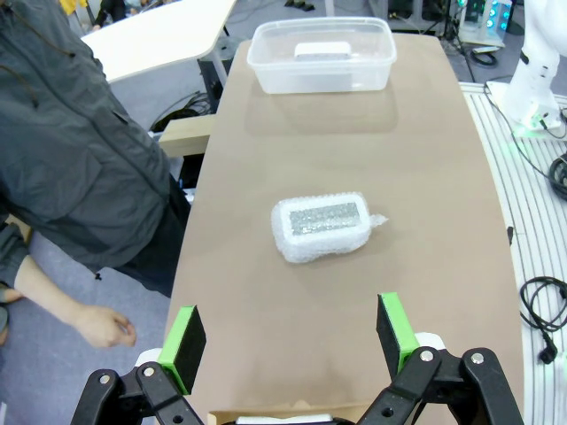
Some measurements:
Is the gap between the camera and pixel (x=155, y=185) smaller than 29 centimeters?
no
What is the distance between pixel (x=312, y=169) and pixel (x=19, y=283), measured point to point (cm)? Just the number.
61.2
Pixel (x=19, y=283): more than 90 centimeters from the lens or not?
no
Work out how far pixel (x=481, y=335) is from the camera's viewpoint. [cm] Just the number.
41.8
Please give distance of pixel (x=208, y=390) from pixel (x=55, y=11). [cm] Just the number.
72.7
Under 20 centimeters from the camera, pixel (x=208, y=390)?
no
